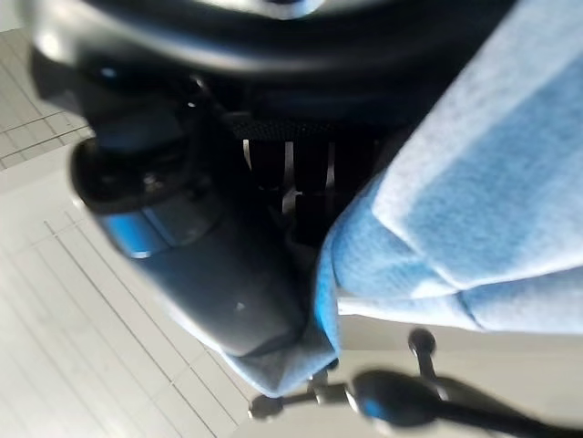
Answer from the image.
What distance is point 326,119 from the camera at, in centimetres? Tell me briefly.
The camera's distance to point 326,119 comes out to 7.0 cm.
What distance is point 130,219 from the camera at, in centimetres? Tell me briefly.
The camera's distance to point 130,219 comes out to 6.0 cm.
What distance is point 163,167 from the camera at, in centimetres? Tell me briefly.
The camera's distance to point 163,167 comes out to 6.0 cm.
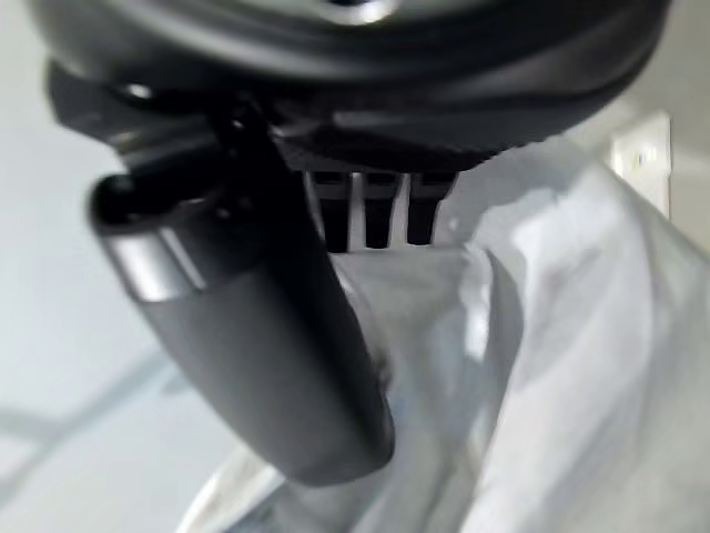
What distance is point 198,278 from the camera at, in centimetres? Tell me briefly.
The camera's distance to point 198,278 comes out to 6.0 cm.
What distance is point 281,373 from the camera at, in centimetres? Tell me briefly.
The camera's distance to point 281,373 comes out to 7.6 cm.
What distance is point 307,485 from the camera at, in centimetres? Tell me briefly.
The camera's distance to point 307,485 comes out to 10.3 cm.
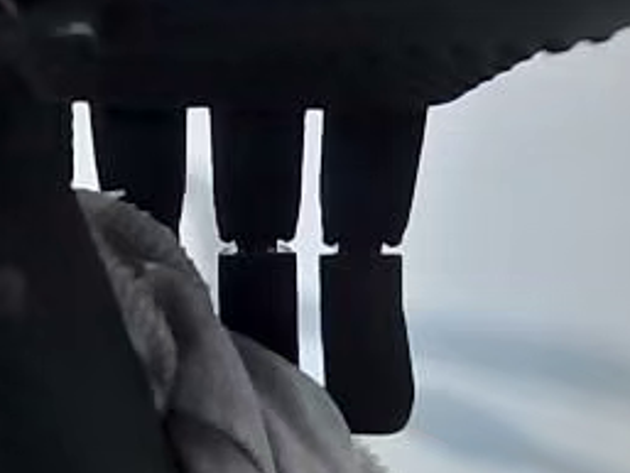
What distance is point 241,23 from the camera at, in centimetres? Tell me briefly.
The camera's distance to point 241,23 comes out to 6.1 cm.
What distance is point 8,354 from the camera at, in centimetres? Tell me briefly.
The camera's distance to point 8,354 comes out to 5.7 cm.
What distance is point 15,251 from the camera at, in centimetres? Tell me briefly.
The camera's distance to point 15,251 comes out to 5.8 cm.
